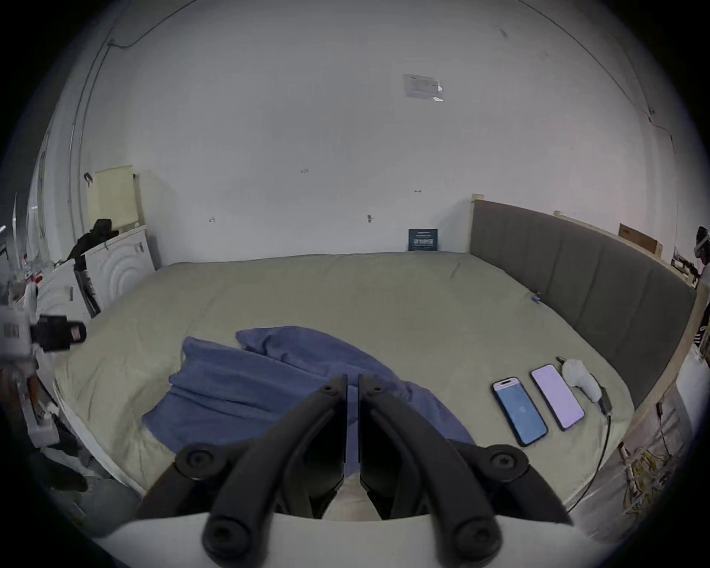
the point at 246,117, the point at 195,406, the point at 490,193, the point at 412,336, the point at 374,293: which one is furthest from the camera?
the point at 490,193

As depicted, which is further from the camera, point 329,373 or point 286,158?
point 286,158

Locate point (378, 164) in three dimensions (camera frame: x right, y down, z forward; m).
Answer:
(0.124, -0.642, 1.002)

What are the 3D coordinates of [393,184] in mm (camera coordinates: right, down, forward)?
(209, -541, 1049)

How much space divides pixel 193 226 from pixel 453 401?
1.598 m

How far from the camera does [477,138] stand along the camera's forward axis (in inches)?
35.62

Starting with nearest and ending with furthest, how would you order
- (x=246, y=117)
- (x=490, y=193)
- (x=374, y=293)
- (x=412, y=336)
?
(x=412, y=336)
(x=374, y=293)
(x=246, y=117)
(x=490, y=193)

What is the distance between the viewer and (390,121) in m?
0.897

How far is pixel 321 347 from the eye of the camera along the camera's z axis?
0.444m

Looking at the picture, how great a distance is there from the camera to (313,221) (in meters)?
1.125

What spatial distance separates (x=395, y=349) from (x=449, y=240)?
95.7 centimetres

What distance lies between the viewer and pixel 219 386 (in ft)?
1.127

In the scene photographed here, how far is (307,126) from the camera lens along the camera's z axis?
0.898 meters

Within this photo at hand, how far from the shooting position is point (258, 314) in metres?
0.596

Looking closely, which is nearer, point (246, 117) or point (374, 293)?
point (374, 293)

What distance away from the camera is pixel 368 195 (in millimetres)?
1076

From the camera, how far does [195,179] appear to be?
3.186 ft

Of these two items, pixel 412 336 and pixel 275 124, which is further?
pixel 275 124

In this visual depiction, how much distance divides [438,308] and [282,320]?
45.1cm

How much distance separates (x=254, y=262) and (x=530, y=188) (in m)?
1.833

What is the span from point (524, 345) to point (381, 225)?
929 millimetres

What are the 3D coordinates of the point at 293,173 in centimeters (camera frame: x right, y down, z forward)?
(-33.3, -59.9, 101.1)

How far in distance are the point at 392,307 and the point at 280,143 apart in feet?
3.388
